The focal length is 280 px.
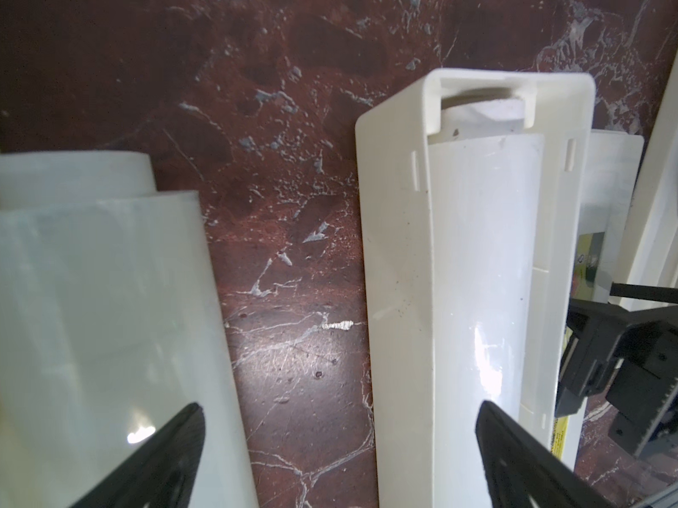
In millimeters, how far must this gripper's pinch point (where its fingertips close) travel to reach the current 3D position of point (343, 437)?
123

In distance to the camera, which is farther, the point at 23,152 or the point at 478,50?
the point at 478,50

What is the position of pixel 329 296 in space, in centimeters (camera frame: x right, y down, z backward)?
(-0.6, 2.4, -17.1)

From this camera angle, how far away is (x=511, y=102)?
12.5 cm

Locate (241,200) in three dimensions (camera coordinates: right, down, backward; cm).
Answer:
(-4.9, -2.5, -14.3)

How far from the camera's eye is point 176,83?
12.4 centimetres

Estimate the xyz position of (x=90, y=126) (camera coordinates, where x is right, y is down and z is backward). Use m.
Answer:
(-0.102, -0.049, -0.117)

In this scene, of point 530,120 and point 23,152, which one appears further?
point 530,120

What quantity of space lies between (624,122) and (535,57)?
0.116m

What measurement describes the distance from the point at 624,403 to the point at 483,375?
0.237 ft

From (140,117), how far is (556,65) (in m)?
0.256

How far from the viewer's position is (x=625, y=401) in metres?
0.149

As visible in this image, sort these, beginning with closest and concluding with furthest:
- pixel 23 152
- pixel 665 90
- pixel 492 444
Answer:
pixel 492 444, pixel 23 152, pixel 665 90

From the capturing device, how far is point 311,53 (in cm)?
14.0

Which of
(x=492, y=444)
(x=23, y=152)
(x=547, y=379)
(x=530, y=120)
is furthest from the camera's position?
(x=547, y=379)

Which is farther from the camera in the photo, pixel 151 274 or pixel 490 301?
pixel 490 301

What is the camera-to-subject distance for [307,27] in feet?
0.451

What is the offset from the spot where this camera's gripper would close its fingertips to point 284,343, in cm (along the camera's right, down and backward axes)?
(-3.2, -0.1, -7.2)

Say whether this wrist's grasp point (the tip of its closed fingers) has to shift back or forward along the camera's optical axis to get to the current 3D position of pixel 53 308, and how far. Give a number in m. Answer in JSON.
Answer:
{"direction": "back", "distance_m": 0.019}

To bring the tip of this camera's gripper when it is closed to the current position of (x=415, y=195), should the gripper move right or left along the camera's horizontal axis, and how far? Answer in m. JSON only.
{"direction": "right", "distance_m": 0.030}

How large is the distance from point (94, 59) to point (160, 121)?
0.094ft

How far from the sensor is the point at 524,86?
0.122 metres

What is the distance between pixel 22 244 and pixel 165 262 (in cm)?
3.2

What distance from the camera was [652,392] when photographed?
0.139 metres

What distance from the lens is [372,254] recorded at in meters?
0.158

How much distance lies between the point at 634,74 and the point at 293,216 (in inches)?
11.62

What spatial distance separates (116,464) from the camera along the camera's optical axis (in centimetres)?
9.2
